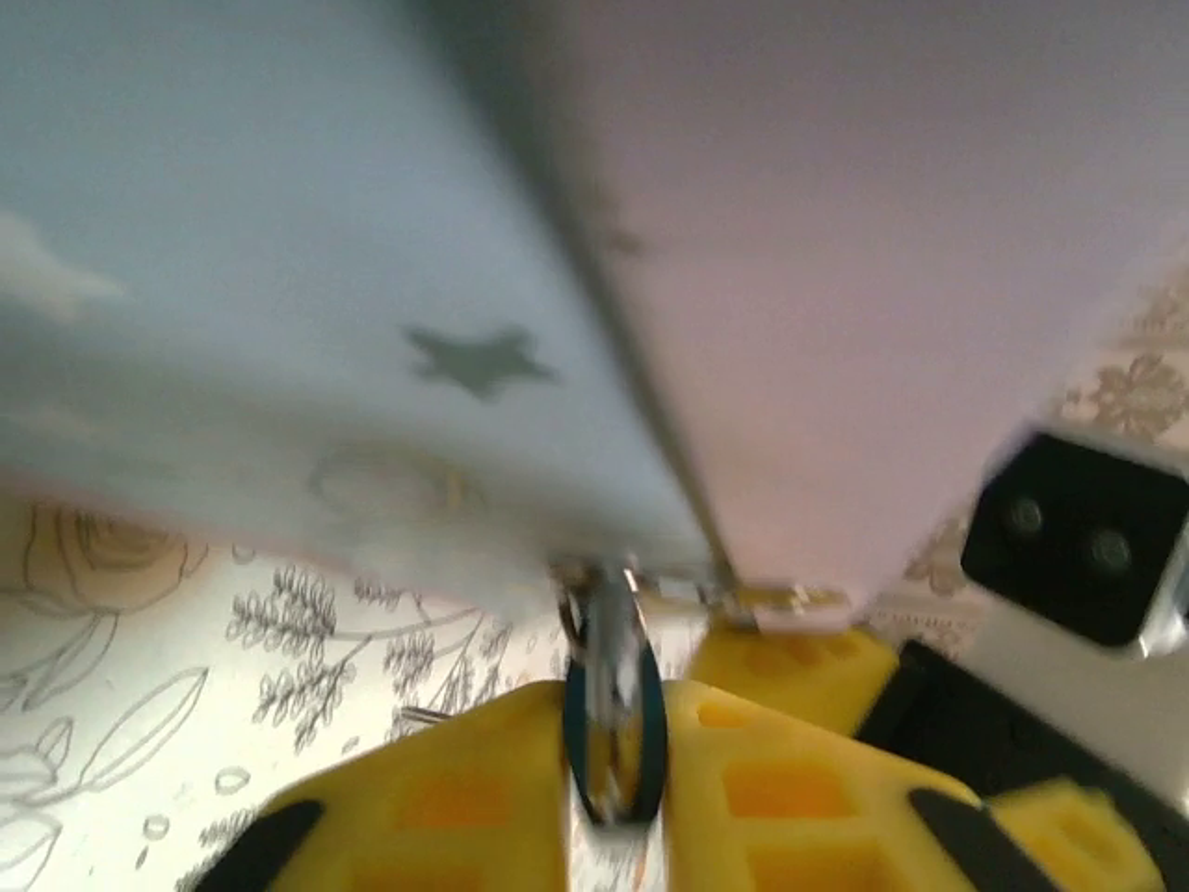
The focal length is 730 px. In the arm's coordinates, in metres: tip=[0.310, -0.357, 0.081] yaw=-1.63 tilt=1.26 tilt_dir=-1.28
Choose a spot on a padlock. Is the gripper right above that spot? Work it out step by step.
Padlock: pixel (610, 673)
Where the gripper would land: (235, 652)
Error right in the image ≈ -0.016 m, ignoring height (the point only appears right of the landing spot because of the viewpoint)
Error up in the image ≈ 0.012 m, ignoring height (the point only appears below the landing spot because of the viewpoint)
Image right, in the arm's axes = (cos(yaw), sin(yaw)) = (cos(-1.63), sin(-1.63)) = (-0.059, -0.998)
Image up, in the arm's axes = (-sin(yaw), cos(yaw)) = (0.998, -0.059)
Move = error right × image right + error up × image up = -0.016 × (-0.059, -0.998) + 0.012 × (0.998, -0.059) = (0.013, 0.015) m
Goal = tip + move = (0.310, -0.357) + (0.013, 0.015) = (0.323, -0.342) m
Length of the move = √(0.013² + 0.015²) = 0.01985 m
Lined up (within 0.02 m)? 0.01985 < 0.02, so yes
